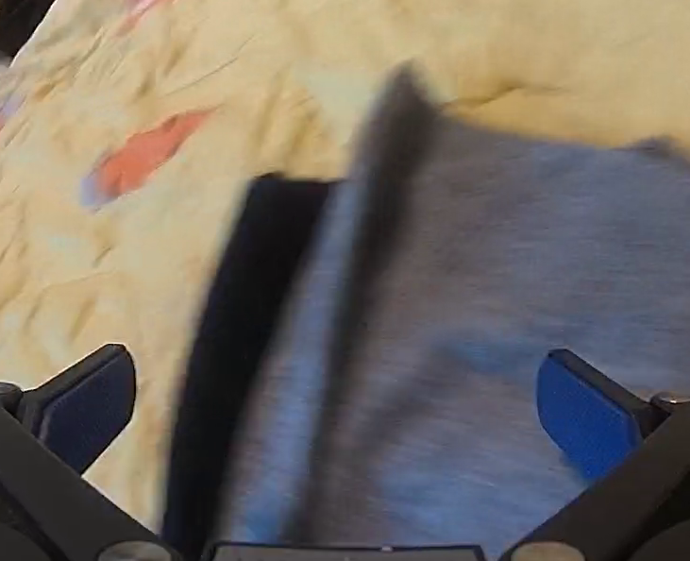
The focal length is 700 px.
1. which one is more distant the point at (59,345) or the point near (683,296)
The point at (59,345)
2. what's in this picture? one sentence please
a gripper with two blue-padded fingers is over some blurry grey and black fabric lying on a yellow patterned cloth.
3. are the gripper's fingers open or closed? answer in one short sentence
the gripper's fingers are open.
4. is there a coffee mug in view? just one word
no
